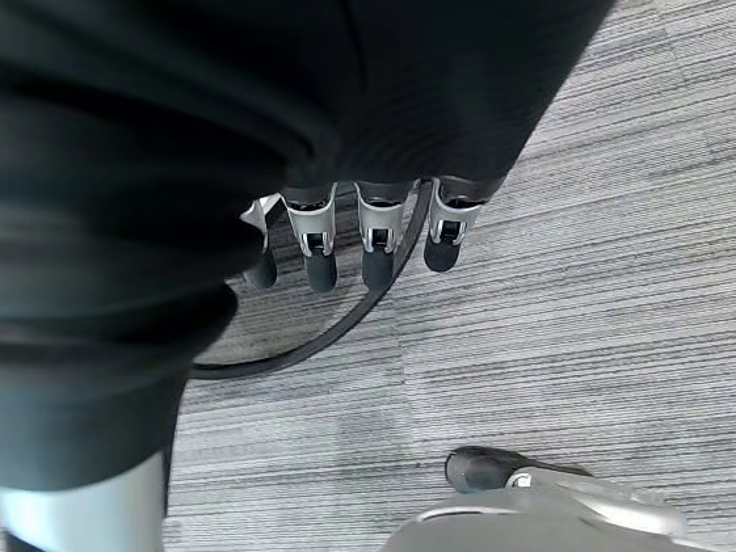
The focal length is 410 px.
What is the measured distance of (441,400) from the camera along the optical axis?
558 mm

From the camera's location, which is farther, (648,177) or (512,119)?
(648,177)

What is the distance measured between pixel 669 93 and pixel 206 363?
75.6cm

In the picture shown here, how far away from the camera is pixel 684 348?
0.520m

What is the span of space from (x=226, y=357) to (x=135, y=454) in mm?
606

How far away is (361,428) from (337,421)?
0.035 meters

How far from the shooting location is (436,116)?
0.249 ft

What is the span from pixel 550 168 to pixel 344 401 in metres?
0.432

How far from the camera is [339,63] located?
5.9cm

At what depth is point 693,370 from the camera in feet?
1.688

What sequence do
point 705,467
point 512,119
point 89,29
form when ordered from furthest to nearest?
point 705,467
point 512,119
point 89,29

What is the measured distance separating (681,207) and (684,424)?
26.8 centimetres

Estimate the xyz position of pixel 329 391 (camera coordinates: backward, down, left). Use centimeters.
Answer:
(-58.9, 16.7, 5.5)

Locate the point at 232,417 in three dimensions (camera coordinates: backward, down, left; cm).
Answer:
(-61.2, 21.5, 20.5)

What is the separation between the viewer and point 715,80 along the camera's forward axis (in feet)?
1.854

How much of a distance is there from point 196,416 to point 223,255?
0.652m

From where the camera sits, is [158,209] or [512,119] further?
[512,119]

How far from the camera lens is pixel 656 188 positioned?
55.6cm

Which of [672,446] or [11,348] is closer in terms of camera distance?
[11,348]

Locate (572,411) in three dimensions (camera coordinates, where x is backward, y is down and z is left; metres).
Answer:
(-0.530, 0.171, -0.258)

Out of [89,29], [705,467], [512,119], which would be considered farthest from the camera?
[705,467]

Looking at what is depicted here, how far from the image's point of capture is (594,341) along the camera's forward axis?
1.767ft

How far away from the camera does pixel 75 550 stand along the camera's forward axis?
0.057 meters
